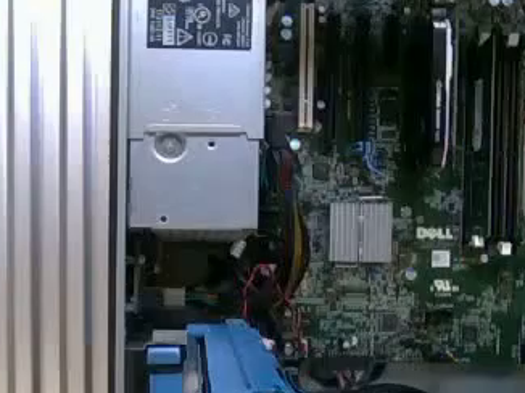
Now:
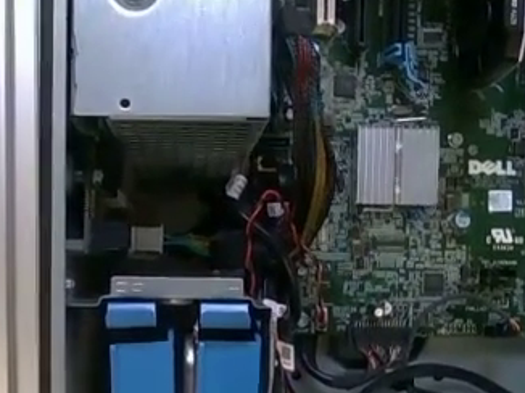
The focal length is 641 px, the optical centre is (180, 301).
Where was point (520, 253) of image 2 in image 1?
[456, 299]
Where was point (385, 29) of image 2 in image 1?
[352, 127]
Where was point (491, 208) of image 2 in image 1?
[434, 264]
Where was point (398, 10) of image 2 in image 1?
[361, 115]
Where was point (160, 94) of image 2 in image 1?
[185, 212]
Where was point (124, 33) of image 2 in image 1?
[163, 173]
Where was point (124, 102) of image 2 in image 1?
[163, 218]
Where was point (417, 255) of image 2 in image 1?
[377, 300]
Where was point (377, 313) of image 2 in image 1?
[345, 344]
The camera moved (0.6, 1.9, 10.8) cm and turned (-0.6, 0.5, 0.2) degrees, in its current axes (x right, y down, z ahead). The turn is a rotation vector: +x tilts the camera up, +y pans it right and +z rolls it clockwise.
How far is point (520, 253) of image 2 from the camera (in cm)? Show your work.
Same point in image 1: (456, 299)
Lens distortion: small
Without the rotation = (456, 299) rotated by (0.6, -0.5, -0.2) degrees = (449, 291)
Shift in x = 449 - 520 = -71 px
Pixels from centre = 449 - 180 = 269 px
Depth = (focal length * move right - pixels from centre * move ahead) / shift = (641 * 0.6 - 269 * 10.8) / (-71) = (384.6 - 2905.2) / (-71) = -2520.6 / (-71) = 35.5 cm
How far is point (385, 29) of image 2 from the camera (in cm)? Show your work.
Same point in image 1: (352, 127)
Lens distortion: small
Without the rotation = (352, 127) rotated by (0.6, -0.5, -0.2) degrees = (346, 120)
Shift in y = 120 - 29 = 91 px
Pixels from centre = 120 - 301 = -181 px
Depth = (focal length * move down - pixels from centre * move ahead) / shift = (641 * 1.9 - (-181) * 10.8) / 91 = (1217.9 - (-1954.8)) / 91 = 3172.7 / 91 = 34.9 cm
